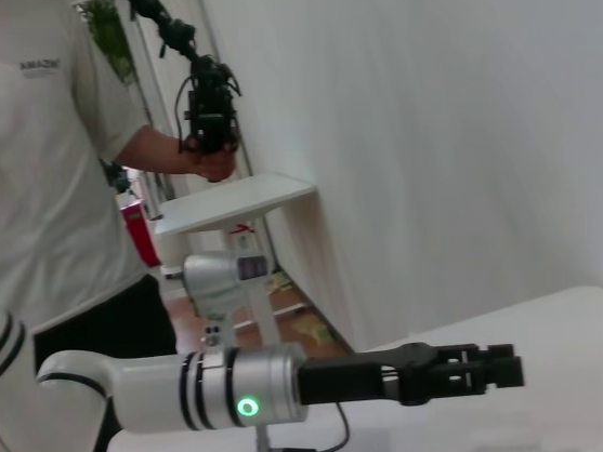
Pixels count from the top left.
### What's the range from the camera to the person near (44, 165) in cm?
100.1 cm

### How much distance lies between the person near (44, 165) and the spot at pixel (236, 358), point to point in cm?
66.6 cm

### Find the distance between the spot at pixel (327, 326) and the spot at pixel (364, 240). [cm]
94.7 cm

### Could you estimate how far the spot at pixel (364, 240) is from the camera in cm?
170.7 cm

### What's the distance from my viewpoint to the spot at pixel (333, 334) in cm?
249.2 cm

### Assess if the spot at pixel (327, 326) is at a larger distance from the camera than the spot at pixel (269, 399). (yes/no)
yes

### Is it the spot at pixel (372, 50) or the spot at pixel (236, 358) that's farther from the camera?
the spot at pixel (372, 50)

